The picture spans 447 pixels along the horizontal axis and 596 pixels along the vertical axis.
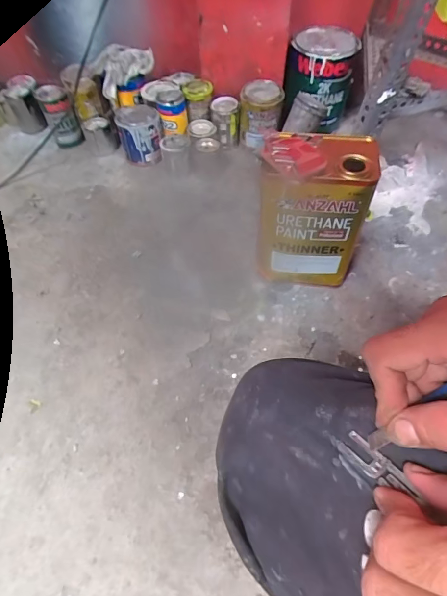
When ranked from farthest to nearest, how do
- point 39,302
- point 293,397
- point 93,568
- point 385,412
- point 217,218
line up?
point 217,218 → point 39,302 → point 93,568 → point 293,397 → point 385,412

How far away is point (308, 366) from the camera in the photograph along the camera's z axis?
0.28 m

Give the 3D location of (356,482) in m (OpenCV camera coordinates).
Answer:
(0.078, 0.108, 0.216)

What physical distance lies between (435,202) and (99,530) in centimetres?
89.9

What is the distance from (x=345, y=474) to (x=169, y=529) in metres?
0.35

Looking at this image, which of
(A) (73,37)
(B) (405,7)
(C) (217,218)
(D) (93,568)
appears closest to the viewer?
(D) (93,568)

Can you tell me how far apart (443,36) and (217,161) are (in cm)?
55.8

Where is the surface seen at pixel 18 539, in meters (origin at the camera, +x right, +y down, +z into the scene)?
(-0.268, 0.317, 0.480)

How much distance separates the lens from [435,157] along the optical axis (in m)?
0.92

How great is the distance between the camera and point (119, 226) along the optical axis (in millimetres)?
850

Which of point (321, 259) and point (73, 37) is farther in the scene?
point (73, 37)

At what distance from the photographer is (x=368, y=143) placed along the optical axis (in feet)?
1.80

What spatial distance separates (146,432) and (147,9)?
3.352 feet

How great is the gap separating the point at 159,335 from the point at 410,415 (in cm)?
50.2

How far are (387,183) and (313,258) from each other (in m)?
0.39

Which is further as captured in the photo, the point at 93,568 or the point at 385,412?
the point at 93,568

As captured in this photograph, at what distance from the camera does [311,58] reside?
825mm

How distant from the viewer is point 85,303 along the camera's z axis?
702mm

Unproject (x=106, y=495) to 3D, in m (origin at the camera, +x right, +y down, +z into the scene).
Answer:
(-0.162, 0.272, 0.505)

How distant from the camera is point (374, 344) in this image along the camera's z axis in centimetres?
21.8

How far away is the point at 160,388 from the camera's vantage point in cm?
59.5

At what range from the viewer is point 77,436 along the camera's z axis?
1.819 ft

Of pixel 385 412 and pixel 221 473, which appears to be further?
pixel 221 473
